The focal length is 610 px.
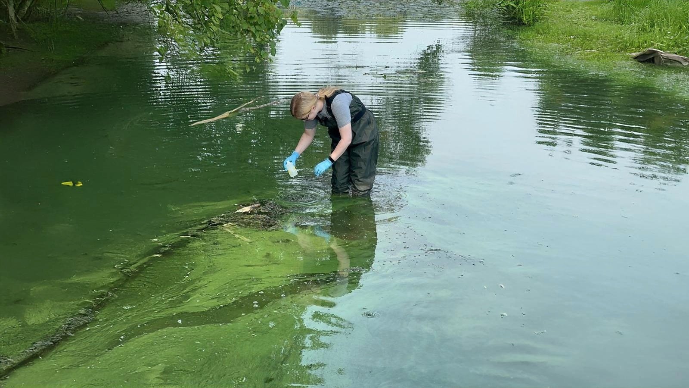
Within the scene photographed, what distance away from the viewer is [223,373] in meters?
3.57

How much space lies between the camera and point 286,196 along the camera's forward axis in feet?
20.6

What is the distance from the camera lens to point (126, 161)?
281 inches

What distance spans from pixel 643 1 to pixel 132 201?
657 inches

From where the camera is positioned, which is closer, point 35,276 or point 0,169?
point 35,276

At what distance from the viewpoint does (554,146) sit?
26.4 ft

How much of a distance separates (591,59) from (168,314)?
12.9 m

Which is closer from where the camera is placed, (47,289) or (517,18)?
(47,289)

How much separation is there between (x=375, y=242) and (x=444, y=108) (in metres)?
5.16

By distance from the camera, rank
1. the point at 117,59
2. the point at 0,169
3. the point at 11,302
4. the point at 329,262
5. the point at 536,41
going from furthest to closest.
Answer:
1. the point at 536,41
2. the point at 117,59
3. the point at 0,169
4. the point at 329,262
5. the point at 11,302

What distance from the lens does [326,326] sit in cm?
410

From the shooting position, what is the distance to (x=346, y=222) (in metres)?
5.78

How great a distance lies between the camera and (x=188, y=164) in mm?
7082

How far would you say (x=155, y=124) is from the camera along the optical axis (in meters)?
8.59

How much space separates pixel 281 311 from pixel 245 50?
17.4 feet

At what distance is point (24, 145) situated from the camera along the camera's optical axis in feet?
24.9

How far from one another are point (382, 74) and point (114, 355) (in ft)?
32.1

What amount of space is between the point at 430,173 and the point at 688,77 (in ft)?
26.6

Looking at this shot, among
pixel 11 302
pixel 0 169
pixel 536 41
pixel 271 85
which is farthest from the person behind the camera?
pixel 536 41

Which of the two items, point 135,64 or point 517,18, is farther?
point 517,18

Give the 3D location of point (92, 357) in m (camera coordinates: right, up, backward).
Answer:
(-1.51, -0.98, -3.66)

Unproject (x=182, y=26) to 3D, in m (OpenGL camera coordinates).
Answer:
(-2.23, 2.30, -8.43)

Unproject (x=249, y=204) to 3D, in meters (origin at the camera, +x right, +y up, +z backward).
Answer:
(-0.94, -0.11, -6.04)
